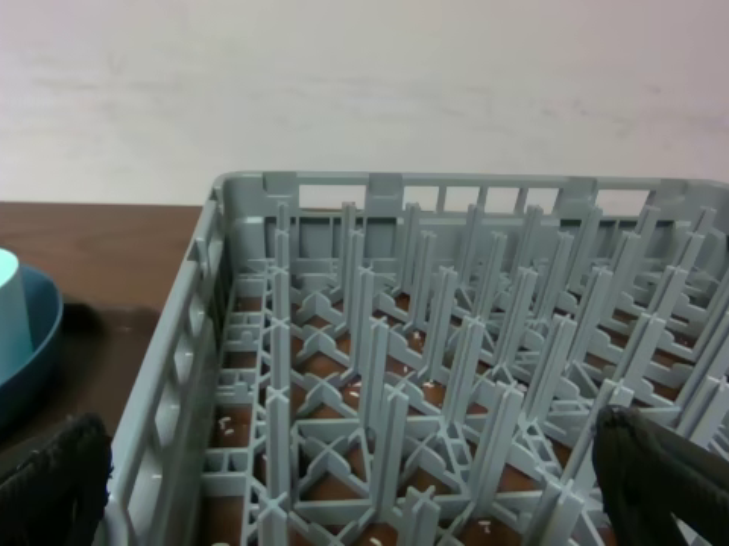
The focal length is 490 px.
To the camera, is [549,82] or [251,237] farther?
[549,82]

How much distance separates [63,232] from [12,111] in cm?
15.7

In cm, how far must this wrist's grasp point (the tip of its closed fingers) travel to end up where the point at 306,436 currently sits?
20.9

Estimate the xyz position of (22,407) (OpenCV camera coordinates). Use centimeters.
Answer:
(-20.7, 8.1, 28.5)

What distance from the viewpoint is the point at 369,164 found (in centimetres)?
60.2

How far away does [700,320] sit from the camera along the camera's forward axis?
0.428 m

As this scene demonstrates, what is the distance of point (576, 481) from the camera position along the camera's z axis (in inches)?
10.66

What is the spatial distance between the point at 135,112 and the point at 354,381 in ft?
1.356

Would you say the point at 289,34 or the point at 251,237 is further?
the point at 289,34

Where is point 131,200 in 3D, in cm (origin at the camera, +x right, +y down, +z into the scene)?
(-28.9, -8.9, 59.5)

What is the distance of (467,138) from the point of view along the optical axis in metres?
0.597

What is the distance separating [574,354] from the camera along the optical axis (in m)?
0.358

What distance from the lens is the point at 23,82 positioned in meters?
0.519

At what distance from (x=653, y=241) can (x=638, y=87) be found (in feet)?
0.678

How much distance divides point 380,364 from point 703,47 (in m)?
0.569

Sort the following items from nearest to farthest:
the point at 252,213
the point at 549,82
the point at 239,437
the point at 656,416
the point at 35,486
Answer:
the point at 35,486 < the point at 239,437 < the point at 656,416 < the point at 252,213 < the point at 549,82

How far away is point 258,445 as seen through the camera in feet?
0.915

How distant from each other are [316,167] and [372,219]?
17.6 centimetres

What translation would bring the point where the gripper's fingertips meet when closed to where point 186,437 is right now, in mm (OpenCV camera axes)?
(-83, 46, 142)

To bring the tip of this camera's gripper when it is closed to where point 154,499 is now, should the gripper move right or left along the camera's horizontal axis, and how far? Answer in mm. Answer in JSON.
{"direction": "left", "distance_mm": 78}

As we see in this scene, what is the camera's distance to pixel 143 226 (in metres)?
0.544

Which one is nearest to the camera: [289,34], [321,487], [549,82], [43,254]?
[321,487]

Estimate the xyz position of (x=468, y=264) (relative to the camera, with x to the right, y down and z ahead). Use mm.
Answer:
(90, -7, 434)

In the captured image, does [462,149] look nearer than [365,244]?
No

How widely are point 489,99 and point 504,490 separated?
0.446m

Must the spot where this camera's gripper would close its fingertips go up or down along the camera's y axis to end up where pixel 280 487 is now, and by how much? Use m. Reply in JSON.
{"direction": "down", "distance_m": 0.071}

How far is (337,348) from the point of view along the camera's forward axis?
14.87 inches
